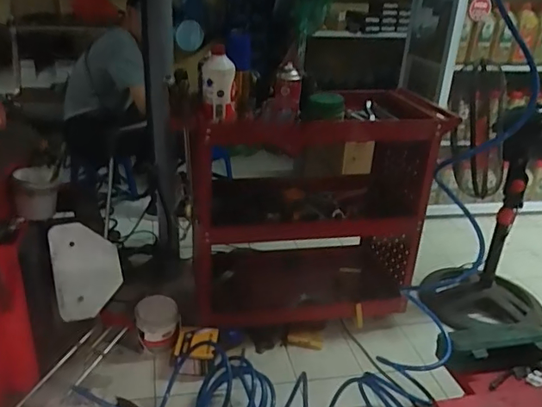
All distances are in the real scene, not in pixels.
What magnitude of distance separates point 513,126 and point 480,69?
35.7 centimetres

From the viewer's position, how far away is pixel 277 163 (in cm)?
275.3

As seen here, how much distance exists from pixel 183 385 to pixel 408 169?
2.941 ft

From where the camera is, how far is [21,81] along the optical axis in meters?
2.15

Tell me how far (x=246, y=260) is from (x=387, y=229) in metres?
0.56

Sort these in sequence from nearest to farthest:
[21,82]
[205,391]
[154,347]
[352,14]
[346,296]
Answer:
[205,391] → [154,347] → [346,296] → [21,82] → [352,14]

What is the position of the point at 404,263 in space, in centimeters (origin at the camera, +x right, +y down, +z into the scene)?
(42.2, 19.0, 160.8)

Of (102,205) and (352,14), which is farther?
(352,14)

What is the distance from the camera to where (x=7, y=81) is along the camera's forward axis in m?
2.23

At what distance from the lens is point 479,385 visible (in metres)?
1.20

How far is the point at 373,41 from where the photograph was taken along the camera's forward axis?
266.0cm

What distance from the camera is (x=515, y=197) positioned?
1.55 m

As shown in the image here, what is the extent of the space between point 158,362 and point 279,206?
22.11 inches

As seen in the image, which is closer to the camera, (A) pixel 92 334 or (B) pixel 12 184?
(B) pixel 12 184

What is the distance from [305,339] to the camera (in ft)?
4.96

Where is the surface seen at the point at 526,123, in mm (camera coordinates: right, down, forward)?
(690, -215, 1387)

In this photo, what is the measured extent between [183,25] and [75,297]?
1.49 m

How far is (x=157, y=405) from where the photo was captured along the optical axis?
1.27 metres

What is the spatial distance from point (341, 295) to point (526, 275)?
2.356 feet

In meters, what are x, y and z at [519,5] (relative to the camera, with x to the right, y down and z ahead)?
(0.846, -0.675, 1.750)

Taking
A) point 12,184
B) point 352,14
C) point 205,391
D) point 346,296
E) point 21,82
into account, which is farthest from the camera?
point 352,14

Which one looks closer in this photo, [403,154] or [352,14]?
[403,154]

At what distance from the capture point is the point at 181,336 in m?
1.41
